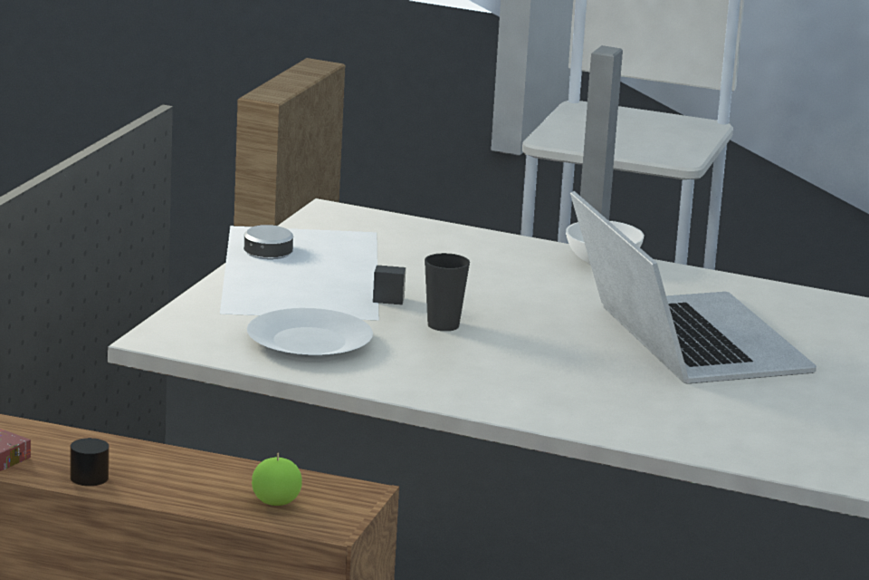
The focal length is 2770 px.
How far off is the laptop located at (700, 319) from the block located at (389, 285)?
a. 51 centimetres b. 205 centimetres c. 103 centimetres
a.

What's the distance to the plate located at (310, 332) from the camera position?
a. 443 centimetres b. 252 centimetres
a.

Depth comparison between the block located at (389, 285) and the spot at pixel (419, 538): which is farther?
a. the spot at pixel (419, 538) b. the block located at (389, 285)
a.

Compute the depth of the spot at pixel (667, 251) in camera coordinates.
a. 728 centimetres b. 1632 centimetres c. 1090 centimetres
a.

